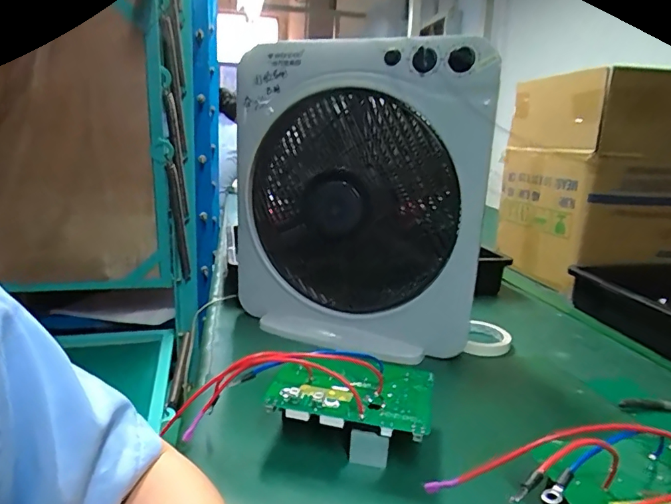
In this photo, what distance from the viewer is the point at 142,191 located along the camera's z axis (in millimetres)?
839

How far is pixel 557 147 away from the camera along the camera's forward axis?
0.979 m

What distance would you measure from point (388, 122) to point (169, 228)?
0.475 metres

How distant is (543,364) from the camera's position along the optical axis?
0.662 m

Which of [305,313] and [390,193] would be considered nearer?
[390,193]

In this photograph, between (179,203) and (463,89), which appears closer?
(463,89)

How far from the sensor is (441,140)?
573 mm

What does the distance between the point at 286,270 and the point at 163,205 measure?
0.288 meters

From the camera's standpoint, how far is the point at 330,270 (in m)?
0.785

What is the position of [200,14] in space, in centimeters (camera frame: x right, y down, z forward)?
(-22.7, -39.9, 79.5)

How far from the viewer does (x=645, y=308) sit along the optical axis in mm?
712

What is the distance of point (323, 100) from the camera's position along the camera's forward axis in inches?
25.29

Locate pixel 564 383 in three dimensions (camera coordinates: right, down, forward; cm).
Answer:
(29.7, 17.1, 61.6)

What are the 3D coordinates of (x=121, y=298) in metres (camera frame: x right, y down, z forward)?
(-0.461, 0.100, 1.021)

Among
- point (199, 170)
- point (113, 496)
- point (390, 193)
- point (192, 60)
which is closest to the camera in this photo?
point (113, 496)

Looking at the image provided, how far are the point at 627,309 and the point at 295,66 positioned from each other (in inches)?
24.54

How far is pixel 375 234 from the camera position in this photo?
2.296 feet

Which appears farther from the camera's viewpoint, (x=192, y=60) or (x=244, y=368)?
(x=192, y=60)

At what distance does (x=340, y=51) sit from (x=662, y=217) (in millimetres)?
702

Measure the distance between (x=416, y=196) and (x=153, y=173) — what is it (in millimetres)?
473

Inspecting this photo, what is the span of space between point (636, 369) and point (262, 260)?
577mm

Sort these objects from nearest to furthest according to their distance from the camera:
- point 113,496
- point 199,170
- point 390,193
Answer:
1. point 113,496
2. point 390,193
3. point 199,170

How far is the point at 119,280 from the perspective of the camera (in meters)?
0.901
